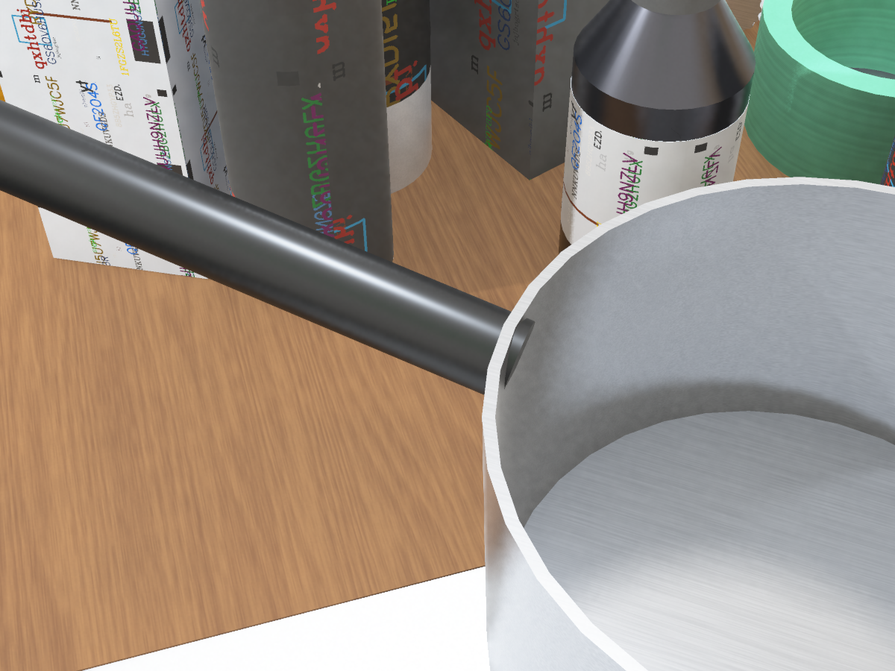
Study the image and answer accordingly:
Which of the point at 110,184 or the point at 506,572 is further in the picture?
the point at 110,184

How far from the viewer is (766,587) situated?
1.223 feet

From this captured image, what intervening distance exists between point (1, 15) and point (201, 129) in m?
0.072

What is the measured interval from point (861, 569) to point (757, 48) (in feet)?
0.705

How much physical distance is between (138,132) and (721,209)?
0.611 ft

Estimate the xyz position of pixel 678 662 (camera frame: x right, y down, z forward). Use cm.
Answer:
(6.2, 8.8, 35.7)

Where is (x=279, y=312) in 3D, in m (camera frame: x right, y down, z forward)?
(-0.058, -0.008, 0.454)

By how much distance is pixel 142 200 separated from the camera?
0.326m

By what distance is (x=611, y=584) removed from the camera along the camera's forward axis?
374mm

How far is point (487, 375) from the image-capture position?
307 mm

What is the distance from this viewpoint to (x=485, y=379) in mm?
318

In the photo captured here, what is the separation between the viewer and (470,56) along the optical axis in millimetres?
494

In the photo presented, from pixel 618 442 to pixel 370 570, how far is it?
8.7cm

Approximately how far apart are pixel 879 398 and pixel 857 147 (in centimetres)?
11.6

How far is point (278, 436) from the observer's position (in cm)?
41.6

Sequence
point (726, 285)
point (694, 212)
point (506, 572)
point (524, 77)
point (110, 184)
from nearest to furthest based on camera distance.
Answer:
1. point (506, 572)
2. point (110, 184)
3. point (694, 212)
4. point (726, 285)
5. point (524, 77)

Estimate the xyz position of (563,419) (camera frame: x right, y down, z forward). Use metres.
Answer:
(0.033, 0.024, 0.379)

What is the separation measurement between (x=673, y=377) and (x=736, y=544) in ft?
0.175

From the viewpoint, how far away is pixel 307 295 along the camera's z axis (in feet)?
1.056

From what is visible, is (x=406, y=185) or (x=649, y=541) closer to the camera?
(x=649, y=541)

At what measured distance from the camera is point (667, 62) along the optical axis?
39.0 centimetres

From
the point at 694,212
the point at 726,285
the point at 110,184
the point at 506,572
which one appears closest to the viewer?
the point at 506,572
